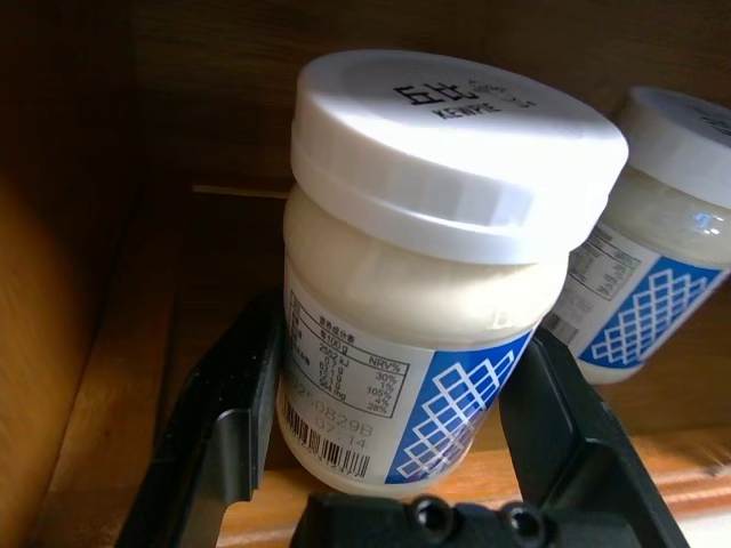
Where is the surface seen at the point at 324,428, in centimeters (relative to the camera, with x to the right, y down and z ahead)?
(-0.8, 3.2, 9.3)

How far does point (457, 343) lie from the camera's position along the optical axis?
7.1 cm

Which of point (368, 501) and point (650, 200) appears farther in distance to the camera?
point (650, 200)

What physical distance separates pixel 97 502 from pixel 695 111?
7.41 inches

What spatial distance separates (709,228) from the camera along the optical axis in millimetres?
119

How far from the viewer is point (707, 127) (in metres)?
0.12

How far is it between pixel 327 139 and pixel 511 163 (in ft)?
0.08

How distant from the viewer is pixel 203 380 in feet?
0.24

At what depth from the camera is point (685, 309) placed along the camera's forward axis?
0.14 m

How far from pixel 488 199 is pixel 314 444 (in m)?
0.07

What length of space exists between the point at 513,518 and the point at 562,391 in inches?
0.98

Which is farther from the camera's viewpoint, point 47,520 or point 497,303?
point 47,520

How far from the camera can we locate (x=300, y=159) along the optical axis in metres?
0.07

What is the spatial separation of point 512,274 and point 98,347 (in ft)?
0.42

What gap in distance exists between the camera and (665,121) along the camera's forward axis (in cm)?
11.5

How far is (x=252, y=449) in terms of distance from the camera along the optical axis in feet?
0.24

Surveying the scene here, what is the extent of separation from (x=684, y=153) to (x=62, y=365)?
16.7 centimetres

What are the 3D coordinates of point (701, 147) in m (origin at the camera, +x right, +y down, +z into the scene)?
(0.083, -0.032, 0.109)

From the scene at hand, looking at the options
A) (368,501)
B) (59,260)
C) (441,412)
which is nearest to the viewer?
(368,501)

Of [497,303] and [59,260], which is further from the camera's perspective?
[59,260]

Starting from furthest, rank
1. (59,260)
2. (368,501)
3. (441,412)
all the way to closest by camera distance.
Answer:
1. (59,260)
2. (441,412)
3. (368,501)

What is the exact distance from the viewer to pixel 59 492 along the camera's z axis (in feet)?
0.34

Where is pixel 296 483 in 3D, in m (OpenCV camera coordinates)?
(-0.017, 0.052, 0.112)
